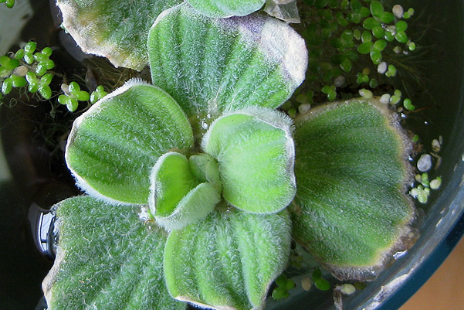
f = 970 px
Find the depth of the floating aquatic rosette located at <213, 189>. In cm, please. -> 19 cm
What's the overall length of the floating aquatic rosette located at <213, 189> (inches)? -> 3 in
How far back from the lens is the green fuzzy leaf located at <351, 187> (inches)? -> 8 in
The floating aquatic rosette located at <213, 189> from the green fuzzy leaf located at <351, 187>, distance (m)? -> 0.03 m
